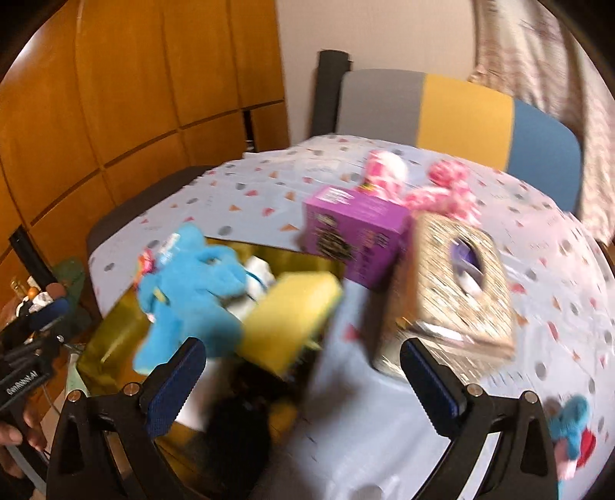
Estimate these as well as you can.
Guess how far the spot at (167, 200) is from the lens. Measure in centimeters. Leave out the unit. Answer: 61.5
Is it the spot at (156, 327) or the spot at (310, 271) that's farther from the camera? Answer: spot at (310, 271)
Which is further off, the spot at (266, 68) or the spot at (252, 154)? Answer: spot at (266, 68)
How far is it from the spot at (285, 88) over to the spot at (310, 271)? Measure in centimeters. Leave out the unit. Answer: 145.3
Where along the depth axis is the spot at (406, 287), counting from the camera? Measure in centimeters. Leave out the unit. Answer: 18.6
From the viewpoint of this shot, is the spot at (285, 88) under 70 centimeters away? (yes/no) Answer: No.
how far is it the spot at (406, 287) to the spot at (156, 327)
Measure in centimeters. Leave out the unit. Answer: 25.0
